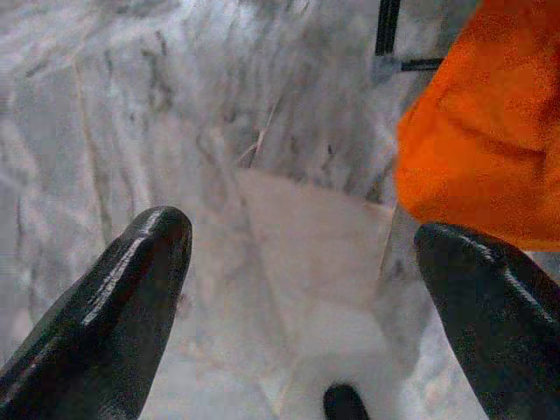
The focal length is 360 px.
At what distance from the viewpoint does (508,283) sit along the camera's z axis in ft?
0.216

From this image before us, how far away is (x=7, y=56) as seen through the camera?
36.14 inches

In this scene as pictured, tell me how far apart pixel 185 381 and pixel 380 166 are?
561 mm

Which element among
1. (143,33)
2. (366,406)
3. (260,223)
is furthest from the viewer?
(143,33)

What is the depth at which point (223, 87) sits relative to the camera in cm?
83.1

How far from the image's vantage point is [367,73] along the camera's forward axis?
2.649 feet

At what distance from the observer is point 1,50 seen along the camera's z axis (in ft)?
3.036

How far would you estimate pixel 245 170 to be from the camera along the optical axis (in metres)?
0.760

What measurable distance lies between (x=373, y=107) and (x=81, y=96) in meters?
0.699

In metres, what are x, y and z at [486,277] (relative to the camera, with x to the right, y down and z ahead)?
(0.042, 0.014, 0.071)

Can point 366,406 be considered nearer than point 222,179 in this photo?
Yes

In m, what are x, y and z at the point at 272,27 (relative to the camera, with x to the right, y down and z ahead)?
(-0.022, -0.451, 0.872)

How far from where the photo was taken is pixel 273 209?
72.7cm

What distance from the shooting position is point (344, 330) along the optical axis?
2.121 ft

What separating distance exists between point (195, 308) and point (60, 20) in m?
0.852

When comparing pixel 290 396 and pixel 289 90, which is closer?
pixel 290 396

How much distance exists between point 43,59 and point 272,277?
32.24 inches

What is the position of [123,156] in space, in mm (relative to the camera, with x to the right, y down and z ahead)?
(-359, -121, 803)

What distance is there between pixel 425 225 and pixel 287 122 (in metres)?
0.718

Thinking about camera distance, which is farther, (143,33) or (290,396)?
(143,33)

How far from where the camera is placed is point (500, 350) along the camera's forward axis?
7.0 centimetres

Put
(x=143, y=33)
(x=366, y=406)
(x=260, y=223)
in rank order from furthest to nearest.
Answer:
(x=143, y=33) → (x=260, y=223) → (x=366, y=406)

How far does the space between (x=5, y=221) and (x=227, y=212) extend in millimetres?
505
